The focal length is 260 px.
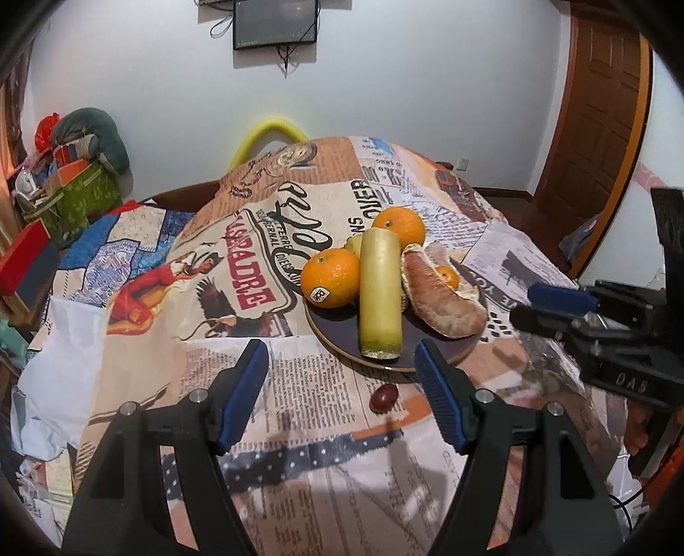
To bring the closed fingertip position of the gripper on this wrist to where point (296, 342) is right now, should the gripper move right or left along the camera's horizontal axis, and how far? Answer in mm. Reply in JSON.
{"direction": "left", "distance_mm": 42}

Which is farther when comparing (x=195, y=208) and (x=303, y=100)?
(x=303, y=100)

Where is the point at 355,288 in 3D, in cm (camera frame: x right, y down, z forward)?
(1.1, 1.1, 23.6)

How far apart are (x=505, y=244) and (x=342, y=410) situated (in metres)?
0.360

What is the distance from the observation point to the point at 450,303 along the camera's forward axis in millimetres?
225

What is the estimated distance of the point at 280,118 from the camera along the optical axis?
1171mm

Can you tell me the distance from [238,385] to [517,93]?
2.177 m

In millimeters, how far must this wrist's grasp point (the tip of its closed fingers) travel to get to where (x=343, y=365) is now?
101

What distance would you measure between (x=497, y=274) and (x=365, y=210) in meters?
0.234

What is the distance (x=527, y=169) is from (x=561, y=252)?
2.754ft

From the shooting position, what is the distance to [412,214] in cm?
29.9

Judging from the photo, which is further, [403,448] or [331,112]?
[331,112]

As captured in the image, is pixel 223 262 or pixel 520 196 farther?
pixel 520 196

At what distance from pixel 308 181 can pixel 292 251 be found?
0.201 metres

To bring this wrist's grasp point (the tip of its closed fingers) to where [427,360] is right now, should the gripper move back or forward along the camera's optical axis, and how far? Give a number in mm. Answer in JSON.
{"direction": "back", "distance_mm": 31}

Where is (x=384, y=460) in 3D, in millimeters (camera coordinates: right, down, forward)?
(31, 137, 159)

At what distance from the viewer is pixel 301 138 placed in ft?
4.127

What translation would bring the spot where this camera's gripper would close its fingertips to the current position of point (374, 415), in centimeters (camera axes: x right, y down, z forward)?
(2.6, 7.7, 5.9)

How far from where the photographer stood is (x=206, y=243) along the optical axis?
390 millimetres

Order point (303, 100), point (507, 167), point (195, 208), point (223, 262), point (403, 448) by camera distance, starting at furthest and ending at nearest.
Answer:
point (507, 167) → point (303, 100) → point (195, 208) → point (223, 262) → point (403, 448)

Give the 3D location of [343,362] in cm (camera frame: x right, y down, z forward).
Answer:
(0.1, 7.6, 22.3)

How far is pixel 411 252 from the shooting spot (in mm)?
240

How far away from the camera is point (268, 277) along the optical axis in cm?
30.0

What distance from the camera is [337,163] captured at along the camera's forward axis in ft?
1.712

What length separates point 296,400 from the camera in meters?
0.192

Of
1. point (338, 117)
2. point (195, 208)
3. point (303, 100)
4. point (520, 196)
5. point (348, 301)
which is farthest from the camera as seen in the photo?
point (520, 196)

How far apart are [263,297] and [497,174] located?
7.027 ft
